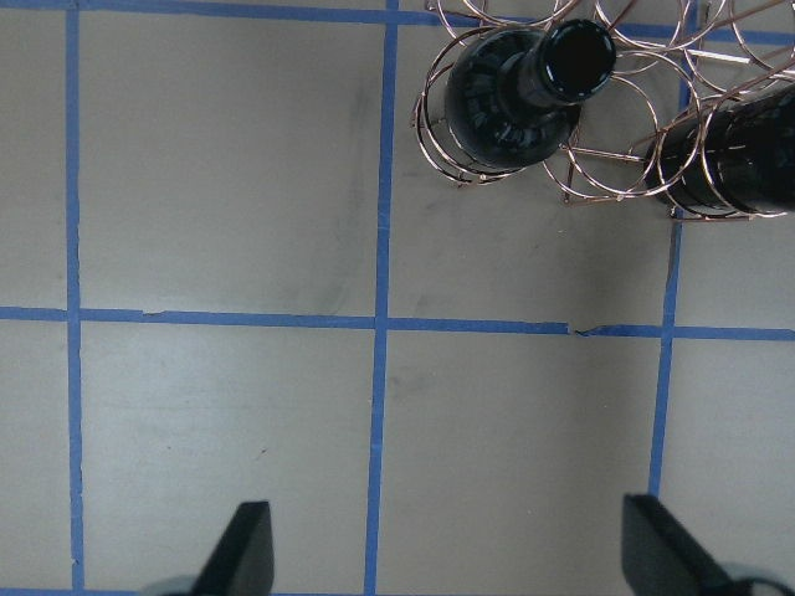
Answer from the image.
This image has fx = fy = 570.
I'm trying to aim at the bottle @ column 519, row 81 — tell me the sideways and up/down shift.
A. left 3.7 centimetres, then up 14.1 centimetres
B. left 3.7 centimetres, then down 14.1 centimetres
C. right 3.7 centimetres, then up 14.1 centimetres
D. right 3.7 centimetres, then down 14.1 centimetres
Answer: C
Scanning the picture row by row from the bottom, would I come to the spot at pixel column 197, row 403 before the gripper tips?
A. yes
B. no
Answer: B
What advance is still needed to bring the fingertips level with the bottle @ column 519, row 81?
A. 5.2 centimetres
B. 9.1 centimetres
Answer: B
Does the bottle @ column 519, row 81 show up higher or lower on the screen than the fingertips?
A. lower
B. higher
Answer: B
